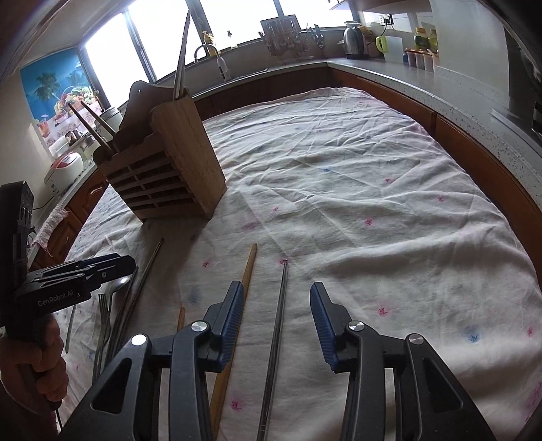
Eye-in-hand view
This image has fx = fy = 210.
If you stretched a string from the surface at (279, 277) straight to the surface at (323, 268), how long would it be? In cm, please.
3.5 cm.
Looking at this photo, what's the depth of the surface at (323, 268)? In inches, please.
6.1 in.
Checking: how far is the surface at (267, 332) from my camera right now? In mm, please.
134 mm.
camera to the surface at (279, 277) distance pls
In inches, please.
6.4 in.
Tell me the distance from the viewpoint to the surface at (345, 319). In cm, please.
8.0 cm.
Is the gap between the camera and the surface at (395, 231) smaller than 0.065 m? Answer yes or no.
No.
